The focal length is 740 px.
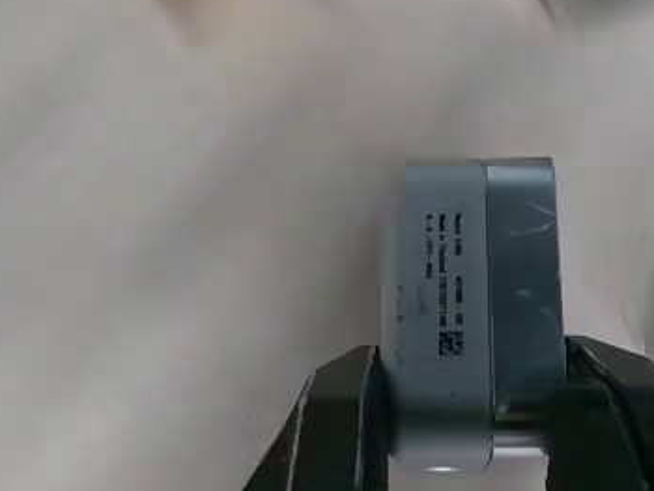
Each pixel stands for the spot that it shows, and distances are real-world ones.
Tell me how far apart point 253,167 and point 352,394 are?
0.296ft

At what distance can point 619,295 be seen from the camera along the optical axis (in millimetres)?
150

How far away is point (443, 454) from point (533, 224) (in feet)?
0.105

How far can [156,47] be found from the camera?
172mm

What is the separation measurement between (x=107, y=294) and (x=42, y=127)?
40 millimetres

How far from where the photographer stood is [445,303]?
92mm

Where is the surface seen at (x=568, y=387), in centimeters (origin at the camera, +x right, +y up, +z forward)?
(2.7, -1.6, 7.8)

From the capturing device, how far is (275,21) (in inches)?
6.87

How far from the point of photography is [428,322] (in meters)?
0.091

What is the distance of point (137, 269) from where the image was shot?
0.496 ft

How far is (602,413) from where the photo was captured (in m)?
0.072

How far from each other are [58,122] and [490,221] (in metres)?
0.105

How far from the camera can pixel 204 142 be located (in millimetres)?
163

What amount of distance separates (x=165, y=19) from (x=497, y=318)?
11.8 centimetres

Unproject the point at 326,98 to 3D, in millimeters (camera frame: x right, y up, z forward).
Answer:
(0, 32, 167)

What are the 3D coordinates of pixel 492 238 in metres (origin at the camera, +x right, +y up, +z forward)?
(0.022, 0.001, 0.096)

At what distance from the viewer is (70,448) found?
0.136 m
